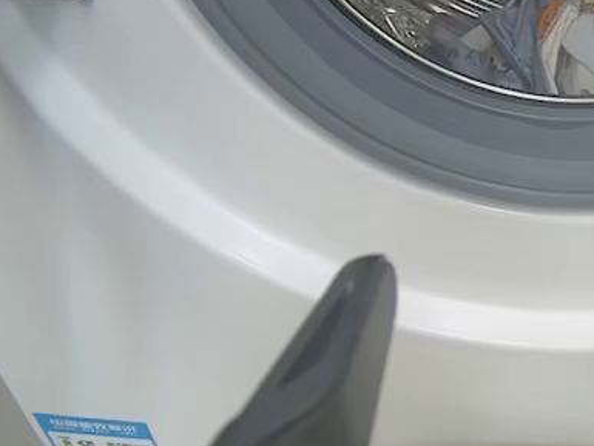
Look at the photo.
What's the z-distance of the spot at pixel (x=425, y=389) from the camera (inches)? 16.2
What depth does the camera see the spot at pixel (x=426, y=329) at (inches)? 15.1
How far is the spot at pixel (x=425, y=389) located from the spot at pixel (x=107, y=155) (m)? 0.195
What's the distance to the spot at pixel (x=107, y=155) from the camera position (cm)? 36.0
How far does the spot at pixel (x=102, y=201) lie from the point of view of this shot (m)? 0.374
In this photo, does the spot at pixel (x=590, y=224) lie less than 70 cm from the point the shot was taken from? Yes.
